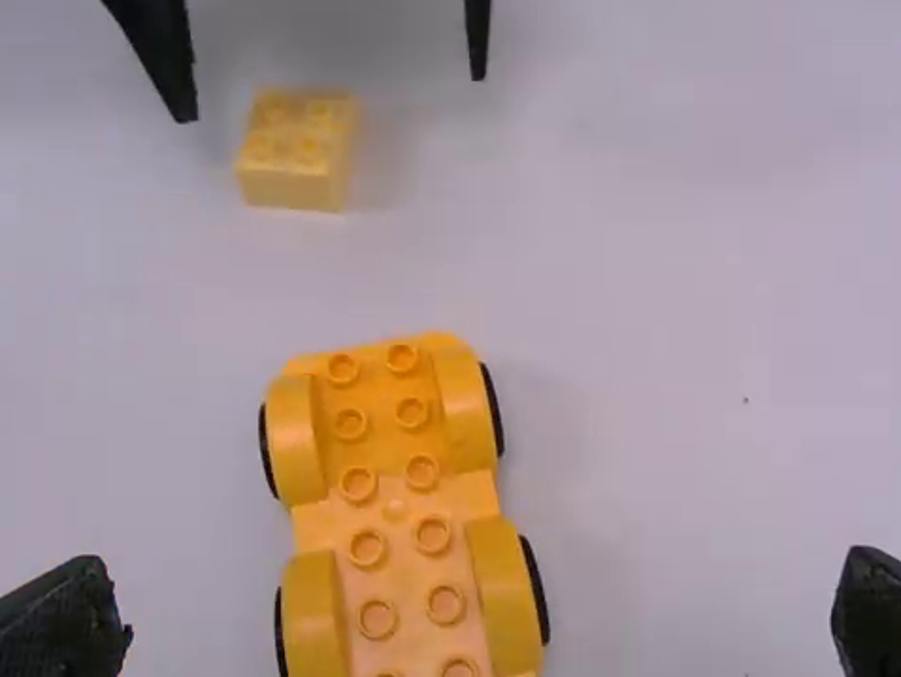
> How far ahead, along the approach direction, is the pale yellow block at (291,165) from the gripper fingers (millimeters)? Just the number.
162
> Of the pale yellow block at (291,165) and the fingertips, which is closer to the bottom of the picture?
the fingertips
